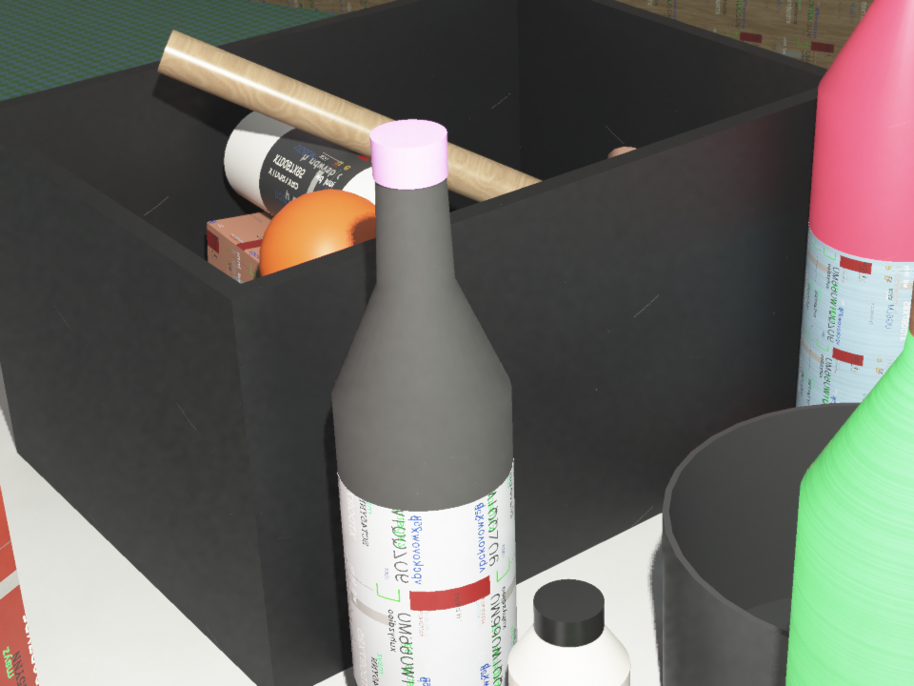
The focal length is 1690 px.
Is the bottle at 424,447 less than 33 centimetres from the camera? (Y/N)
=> N
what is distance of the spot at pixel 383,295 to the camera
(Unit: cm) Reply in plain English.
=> The spot at pixel 383,295 sits about 68 centimetres away.
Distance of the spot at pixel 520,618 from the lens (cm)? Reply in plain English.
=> 87 centimetres or so.
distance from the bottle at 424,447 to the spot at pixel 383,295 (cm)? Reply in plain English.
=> Best guess: 6 centimetres.
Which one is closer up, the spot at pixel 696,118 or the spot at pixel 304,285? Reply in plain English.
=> The spot at pixel 304,285 is nearer.
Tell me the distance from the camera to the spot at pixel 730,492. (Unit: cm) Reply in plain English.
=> The depth is 83 centimetres.
